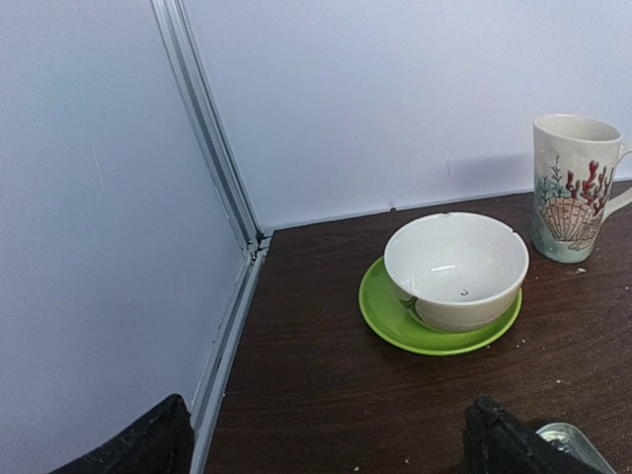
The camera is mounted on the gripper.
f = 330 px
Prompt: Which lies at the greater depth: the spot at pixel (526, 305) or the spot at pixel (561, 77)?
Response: the spot at pixel (561, 77)

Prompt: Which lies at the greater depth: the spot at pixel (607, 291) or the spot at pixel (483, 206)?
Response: the spot at pixel (483, 206)

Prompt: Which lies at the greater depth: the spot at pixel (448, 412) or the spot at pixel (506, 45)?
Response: the spot at pixel (506, 45)

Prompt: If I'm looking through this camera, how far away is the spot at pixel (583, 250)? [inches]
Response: 10.8 inches

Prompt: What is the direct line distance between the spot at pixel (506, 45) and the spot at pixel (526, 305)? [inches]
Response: 13.3 inches

